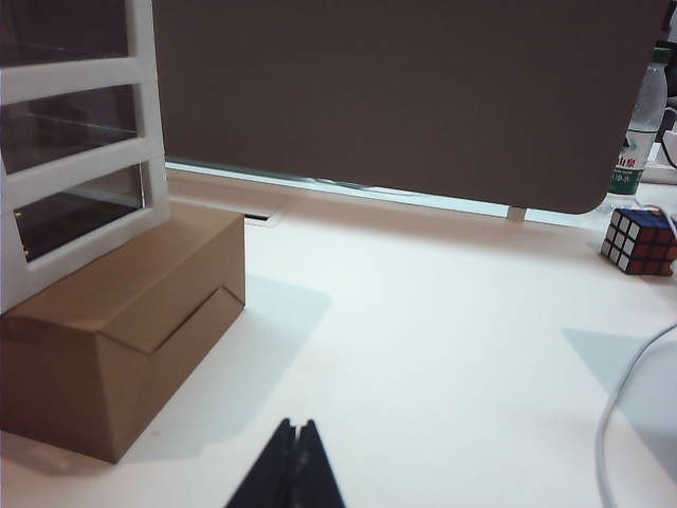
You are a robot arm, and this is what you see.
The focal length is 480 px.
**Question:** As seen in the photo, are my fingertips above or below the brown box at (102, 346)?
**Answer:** The fingertips appear below the brown box at (102, 346) in the photo.

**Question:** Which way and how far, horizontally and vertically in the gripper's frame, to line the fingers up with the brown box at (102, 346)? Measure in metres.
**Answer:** You'd move 0.116 m left and 0.087 m down.

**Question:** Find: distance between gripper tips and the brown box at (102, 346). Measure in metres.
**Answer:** That's about 0.188 m.

